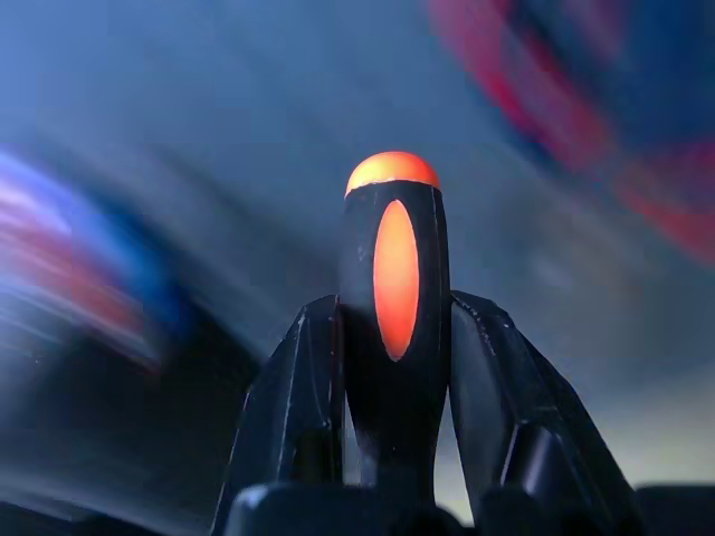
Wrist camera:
Q1. what is distance of the spot at pixel (431, 277) to the camera
A1. 9.1 centimetres

Q2. Camera-to-spot at pixel (277, 434) range?
A2. 6.1 centimetres

Q3. Find which of the spot at pixel (163, 214) and the spot at pixel (472, 106) lies farther from the camera.
A3. The spot at pixel (163, 214)

Q4. From the camera's point of view, which is nearer: the spot at pixel (38, 18) or the spot at pixel (123, 124)?
A4. The spot at pixel (38, 18)

Q5. How far off is the spot at pixel (431, 277) from the spot at pixel (139, 127)?
A5. 13.0 centimetres

Q6. Give me the range from the camera to the spot at pixel (139, 127).
A6. 16.1 centimetres

